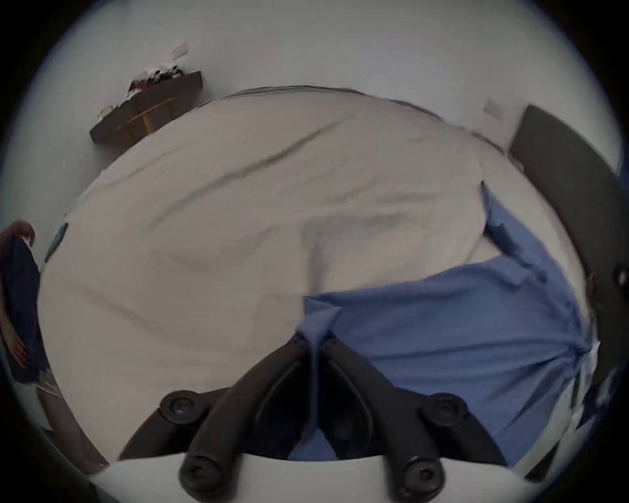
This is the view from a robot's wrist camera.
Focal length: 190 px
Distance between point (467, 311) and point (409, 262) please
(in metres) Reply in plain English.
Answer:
Measured in 3D, the distance from point (467, 311) to point (409, 262) is 0.074 m.
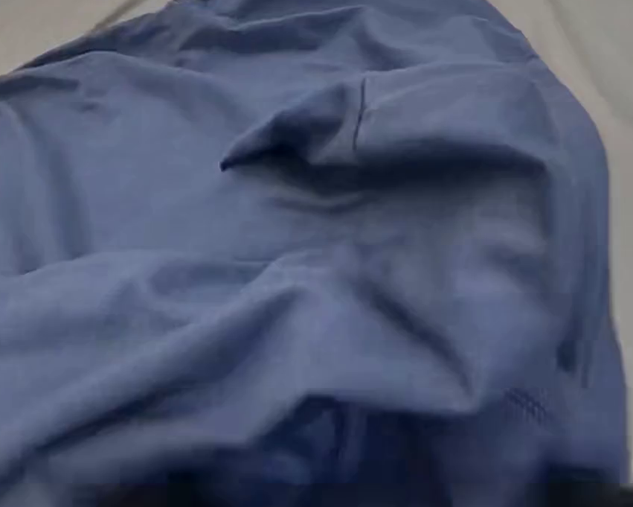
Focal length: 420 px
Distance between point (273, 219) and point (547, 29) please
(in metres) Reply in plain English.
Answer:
Measured in 3D, the distance from point (273, 219) to point (547, 29) is 0.199 m.
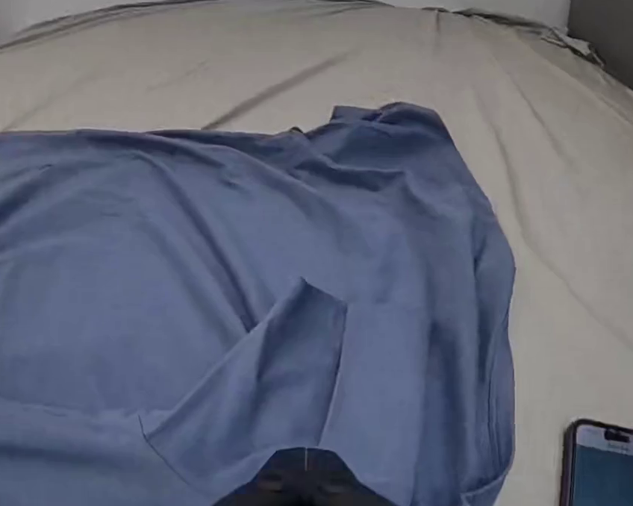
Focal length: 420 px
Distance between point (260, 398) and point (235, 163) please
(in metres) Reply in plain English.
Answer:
Measured in 3D, the distance from point (260, 398) to point (235, 163) is 0.264 m.
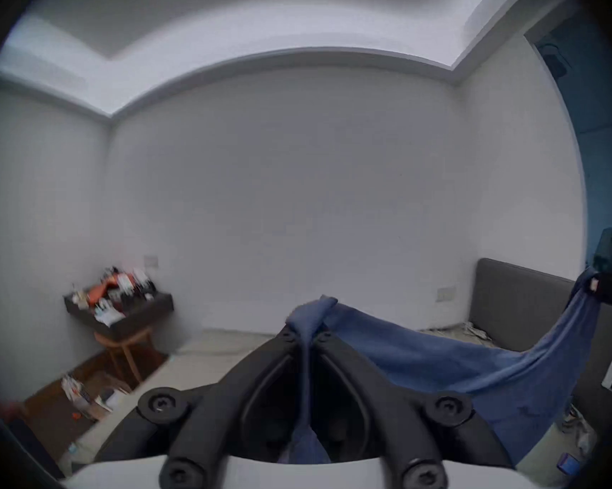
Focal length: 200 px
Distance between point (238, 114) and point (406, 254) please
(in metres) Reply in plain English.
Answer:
Measured in 3D, the distance from point (238, 114) to point (406, 254) is 1.380 m.
